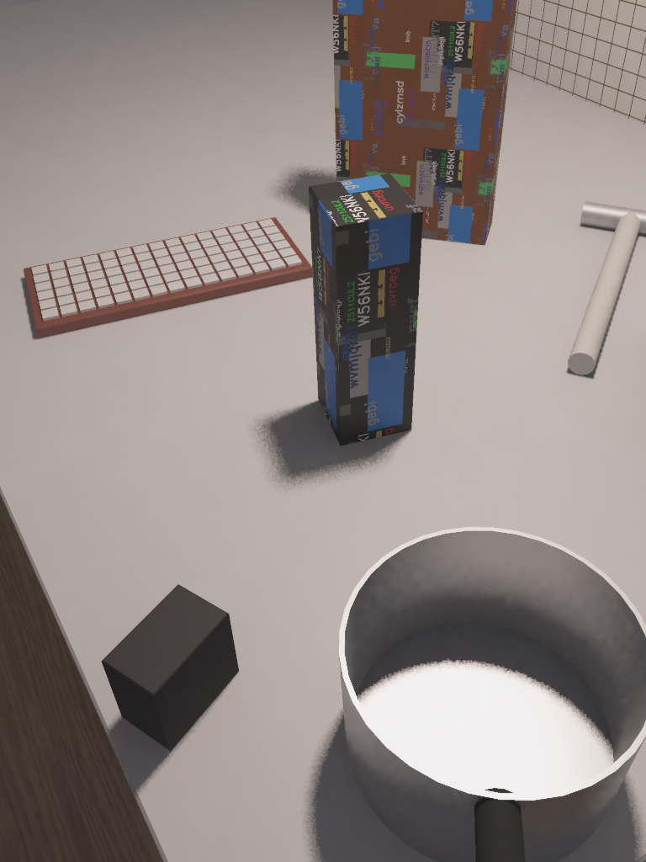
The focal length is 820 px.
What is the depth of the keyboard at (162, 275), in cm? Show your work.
Real size ≈ 29.8 cm
Endpoints: (31, 303), (297, 248)
Size in the image = √((297 − 31)² + (303 − 248)²) = 272 px
Depth = focal length × real size ÷ size in the image = 820 × 29.8 ÷ 272 = 89.8 cm
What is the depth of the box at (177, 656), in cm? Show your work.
Real size ≈ 9.3 cm
Endpoints: (125, 718), (219, 608)
Size in the image = √((219 − 125)² + (718 − 608)²) = 145 px
Depth = focal length × real size ÷ size in the image = 820 × 9.3 ÷ 145 = 52.6 cm
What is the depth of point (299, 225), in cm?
101.4
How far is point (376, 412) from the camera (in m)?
0.70
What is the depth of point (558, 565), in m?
0.50
